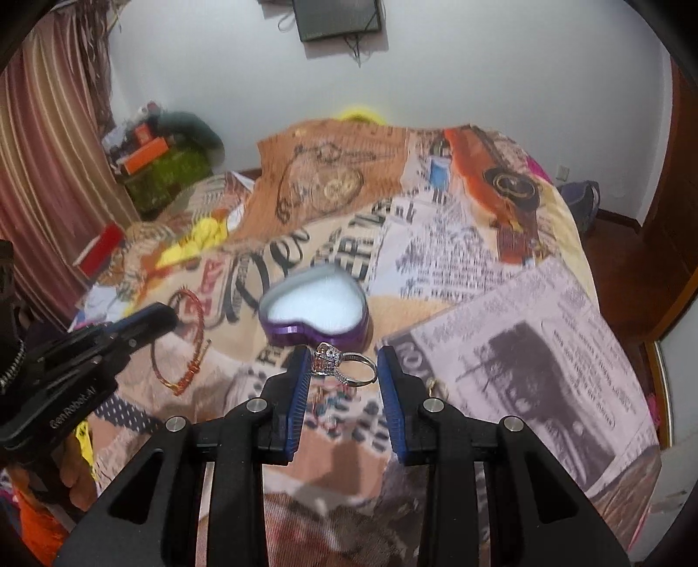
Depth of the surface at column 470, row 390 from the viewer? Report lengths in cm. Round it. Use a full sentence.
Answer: From the viewpoint of this photo, the surface at column 470, row 390 is 18 centimetres away.
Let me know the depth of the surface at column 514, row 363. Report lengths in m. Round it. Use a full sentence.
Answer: The distance from the camera to the surface at column 514, row 363 is 0.19 metres.
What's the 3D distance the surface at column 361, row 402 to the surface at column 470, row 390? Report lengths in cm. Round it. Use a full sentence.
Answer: In the real scene, the surface at column 361, row 402 and the surface at column 470, row 390 are separated by 9 centimetres, point to point.
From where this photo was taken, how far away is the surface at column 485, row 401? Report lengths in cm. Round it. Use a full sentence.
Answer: The surface at column 485, row 401 lies at roughly 17 centimetres from the camera.
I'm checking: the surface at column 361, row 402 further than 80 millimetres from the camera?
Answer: Yes
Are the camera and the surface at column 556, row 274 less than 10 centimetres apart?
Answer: No
